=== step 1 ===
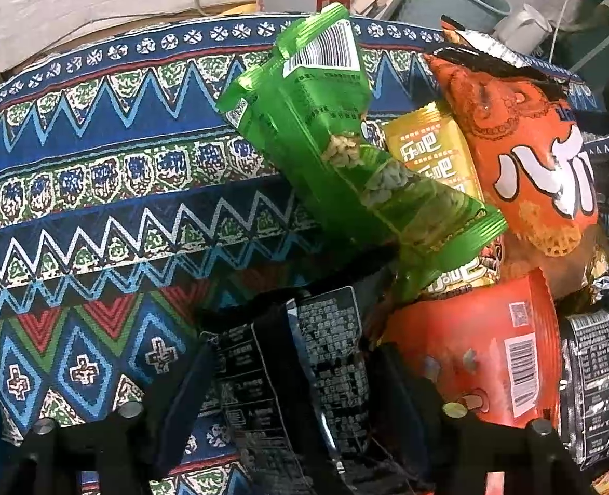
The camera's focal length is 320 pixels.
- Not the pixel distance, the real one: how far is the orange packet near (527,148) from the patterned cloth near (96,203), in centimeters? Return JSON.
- {"estimate_cm": 20.2}
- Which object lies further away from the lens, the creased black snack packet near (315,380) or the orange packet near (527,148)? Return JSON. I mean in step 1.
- {"estimate": "orange packet"}
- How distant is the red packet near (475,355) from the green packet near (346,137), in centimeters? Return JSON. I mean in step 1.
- {"estimate_cm": 9.5}
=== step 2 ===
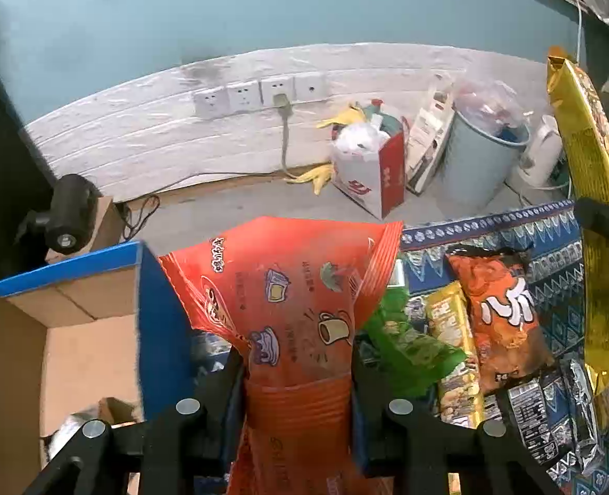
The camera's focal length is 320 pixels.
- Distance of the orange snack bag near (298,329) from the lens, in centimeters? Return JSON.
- {"estimate_cm": 9.2}
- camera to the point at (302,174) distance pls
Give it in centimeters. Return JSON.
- {"estimate_cm": 96.4}
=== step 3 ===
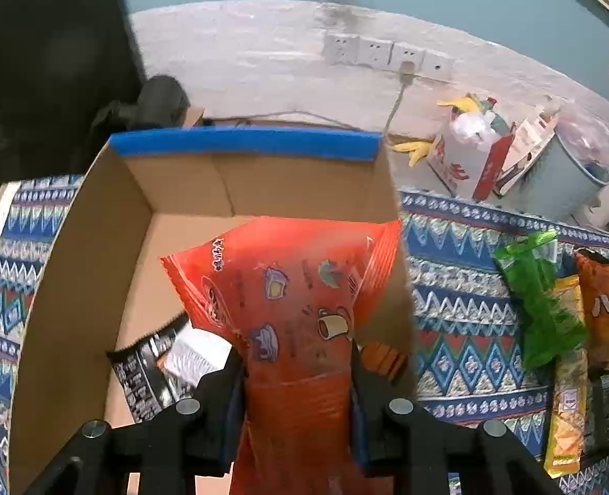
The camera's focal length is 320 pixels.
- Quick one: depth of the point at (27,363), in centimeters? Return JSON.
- {"estimate_cm": 13.2}
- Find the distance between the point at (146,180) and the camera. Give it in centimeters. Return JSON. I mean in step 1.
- {"estimate_cm": 13.5}
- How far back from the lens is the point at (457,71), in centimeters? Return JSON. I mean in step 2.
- {"estimate_cm": 69.9}
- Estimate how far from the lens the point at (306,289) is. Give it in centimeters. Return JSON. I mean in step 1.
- {"estimate_cm": 10.6}
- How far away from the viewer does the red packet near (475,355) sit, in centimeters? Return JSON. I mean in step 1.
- {"estimate_cm": 10.8}
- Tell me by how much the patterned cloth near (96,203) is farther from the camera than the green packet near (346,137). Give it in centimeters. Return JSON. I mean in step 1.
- {"estimate_cm": 2.2}
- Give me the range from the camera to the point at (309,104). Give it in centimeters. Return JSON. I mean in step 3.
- {"estimate_cm": 84.6}
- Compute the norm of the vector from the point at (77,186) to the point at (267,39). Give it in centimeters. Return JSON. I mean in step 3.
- {"estimate_cm": 59.7}
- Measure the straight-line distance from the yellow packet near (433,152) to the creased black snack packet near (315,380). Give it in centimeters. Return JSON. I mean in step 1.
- {"estimate_cm": 12.1}
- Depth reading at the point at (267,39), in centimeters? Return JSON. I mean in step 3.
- {"estimate_cm": 67.4}
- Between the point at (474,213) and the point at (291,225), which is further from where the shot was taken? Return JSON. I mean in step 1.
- {"estimate": "point at (291,225)"}
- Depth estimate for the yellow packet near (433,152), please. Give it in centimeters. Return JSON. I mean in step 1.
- {"estimate_cm": 14.7}
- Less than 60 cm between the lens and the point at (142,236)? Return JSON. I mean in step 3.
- {"estimate": true}
